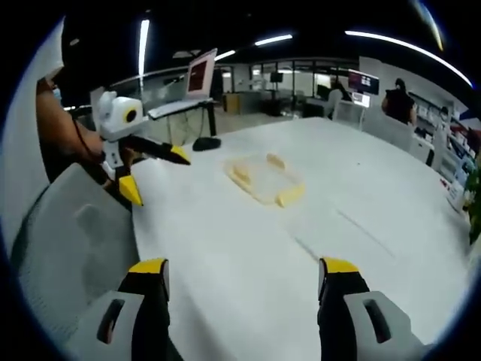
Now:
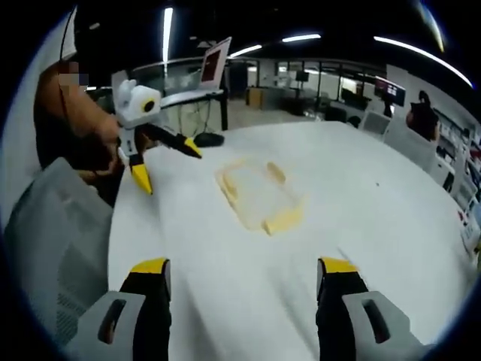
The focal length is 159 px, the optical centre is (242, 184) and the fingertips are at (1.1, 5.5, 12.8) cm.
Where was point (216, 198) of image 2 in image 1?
[228, 187]
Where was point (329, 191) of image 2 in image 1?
[321, 172]
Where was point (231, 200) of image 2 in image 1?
[243, 186]
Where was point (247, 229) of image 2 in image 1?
[262, 204]
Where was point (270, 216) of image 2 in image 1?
[280, 193]
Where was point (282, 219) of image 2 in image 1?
[290, 195]
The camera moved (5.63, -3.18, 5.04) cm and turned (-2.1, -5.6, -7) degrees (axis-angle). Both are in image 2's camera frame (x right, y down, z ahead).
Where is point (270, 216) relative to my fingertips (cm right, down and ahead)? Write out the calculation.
Match in image 1: (280, 193)
Lens distortion: small
With the camera's turn undone = (280, 193) rotated by (2.1, 5.6, 7) degrees = (296, 193)
Parallax in x = 296 − 270 = 26 px
Pixels from centre = 296 − 242 = 54 px
Depth = (focal length × move right − pixels from centre × move ahead) ÷ parallax = (159 × 5.63 − 54 × 5.04) ÷ 26 = (895.17 − 272.16) ÷ 26 = 623.01 ÷ 26 = 24.0 cm
Right of the camera = (x − centre x) × depth ÷ focal length = (270 − 242) × 24.0 ÷ 159 = 4.2 cm
Down from the camera = (y − centre y) × depth ÷ focal length = (216 − 184) × 24.0 ÷ 159 = 4.8 cm
From the fingertips = (right, down, depth) − fingertips = (4.2, 4.8, 24.0) − (1.1, 5.5, 12.8) = (3.1, -0.7, 11.2) cm
Between the fingers? no
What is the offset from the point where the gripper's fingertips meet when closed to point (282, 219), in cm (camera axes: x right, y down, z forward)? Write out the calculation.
Match in image 1: (290, 195)
Lens distortion: small
With the camera's turn undone = (290, 195) rotated by (2.1, 5.6, 7) degrees = (306, 196)
Parallax in x = 306 − 282 = 24 px
Pixels from centre = 306 − 242 = 64 px
Depth = (focal length × move right − pixels from centre × move ahead) ÷ parallax = (159 × 5.63 − 64 × 5.04) ÷ 24 = (895.17 − 322.56) ÷ 24 = 572.61 ÷ 24 = 23.9 cm
Right of the camera ≈ 6.2 cm
Down from the camera ≈ 5.3 cm
From the fingertips = (right, down, depth) − fingertips = (6.2, 5.3, 23.9) − (1.1, 5.5, 12.8) = (5.1, -0.2, 11.1) cm
Between the fingers? no
